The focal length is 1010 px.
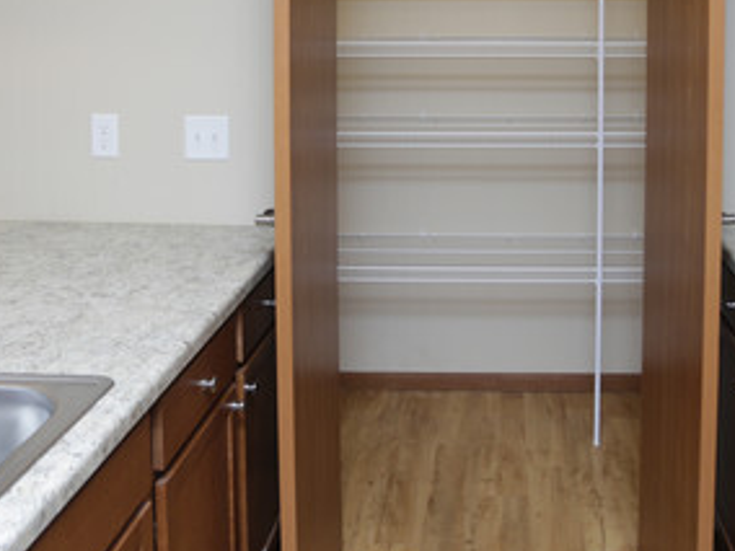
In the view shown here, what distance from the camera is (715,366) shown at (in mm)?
1986

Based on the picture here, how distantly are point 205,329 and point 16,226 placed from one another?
43.2 inches

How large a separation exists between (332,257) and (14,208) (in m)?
0.89

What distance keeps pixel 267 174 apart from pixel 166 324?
3.05ft

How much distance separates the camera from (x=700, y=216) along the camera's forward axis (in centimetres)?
196

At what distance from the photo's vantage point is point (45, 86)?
2695mm

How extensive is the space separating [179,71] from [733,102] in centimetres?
142

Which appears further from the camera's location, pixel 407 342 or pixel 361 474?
pixel 407 342

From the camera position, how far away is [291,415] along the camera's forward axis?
210cm

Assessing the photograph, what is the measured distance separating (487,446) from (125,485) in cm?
195

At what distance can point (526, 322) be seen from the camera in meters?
3.69

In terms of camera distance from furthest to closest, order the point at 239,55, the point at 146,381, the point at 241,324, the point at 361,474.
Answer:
1. the point at 361,474
2. the point at 239,55
3. the point at 241,324
4. the point at 146,381

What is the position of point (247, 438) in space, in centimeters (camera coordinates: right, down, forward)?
(-24, 33, 215)

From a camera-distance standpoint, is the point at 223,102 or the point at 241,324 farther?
the point at 223,102

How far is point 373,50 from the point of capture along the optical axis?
3480 millimetres

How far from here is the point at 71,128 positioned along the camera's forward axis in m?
2.70

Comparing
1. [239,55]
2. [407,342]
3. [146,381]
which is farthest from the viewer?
[407,342]

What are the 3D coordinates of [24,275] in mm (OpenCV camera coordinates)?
(-695, -7, 2168)

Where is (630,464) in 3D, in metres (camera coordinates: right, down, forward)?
(0.82, 0.58, 3.14)

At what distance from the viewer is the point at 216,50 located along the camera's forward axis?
2.61 m

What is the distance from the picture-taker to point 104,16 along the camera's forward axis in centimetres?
264

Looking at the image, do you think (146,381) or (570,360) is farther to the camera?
(570,360)

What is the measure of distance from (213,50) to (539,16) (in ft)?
4.42
